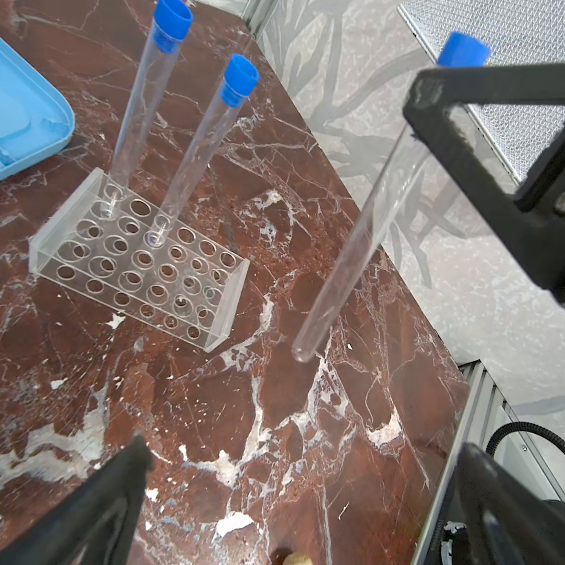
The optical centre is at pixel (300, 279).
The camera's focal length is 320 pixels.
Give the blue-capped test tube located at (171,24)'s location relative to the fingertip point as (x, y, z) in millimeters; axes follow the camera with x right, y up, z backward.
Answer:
[-60, 163, -55]
